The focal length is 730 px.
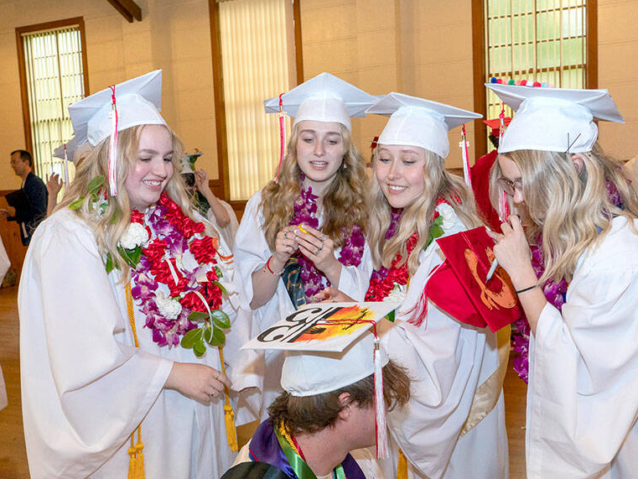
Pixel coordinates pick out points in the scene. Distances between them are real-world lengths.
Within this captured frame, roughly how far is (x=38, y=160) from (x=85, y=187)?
10.9m

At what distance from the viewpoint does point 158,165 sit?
2.19 meters

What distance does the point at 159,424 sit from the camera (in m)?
2.10

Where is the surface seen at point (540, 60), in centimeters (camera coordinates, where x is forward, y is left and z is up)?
(860, -257, 207)

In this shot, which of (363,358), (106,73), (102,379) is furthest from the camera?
(106,73)

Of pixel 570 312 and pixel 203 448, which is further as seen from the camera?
pixel 203 448

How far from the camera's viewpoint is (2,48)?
12.2 meters

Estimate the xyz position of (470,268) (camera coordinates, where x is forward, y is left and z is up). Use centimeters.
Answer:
(198, -41, -8)

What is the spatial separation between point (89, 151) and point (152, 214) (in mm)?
282

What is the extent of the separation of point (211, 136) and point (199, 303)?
28.4 ft

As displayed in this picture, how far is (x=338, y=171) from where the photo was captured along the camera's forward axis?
9.09 feet

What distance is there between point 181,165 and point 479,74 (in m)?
7.09

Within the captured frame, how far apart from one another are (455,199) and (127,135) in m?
1.06

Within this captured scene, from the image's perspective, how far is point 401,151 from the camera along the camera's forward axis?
7.95ft

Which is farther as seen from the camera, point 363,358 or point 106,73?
point 106,73

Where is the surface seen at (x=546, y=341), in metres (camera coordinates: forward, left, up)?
(1.66, -0.52, -0.23)

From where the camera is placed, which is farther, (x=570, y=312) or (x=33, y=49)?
(x=33, y=49)

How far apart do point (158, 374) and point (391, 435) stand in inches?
28.6

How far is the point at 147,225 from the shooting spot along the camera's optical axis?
7.47 ft

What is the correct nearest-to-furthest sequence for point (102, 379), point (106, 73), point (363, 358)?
point (363, 358)
point (102, 379)
point (106, 73)

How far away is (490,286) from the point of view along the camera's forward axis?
1.99 m

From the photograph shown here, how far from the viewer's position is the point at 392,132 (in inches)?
95.8

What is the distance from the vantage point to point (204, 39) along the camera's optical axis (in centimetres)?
1057
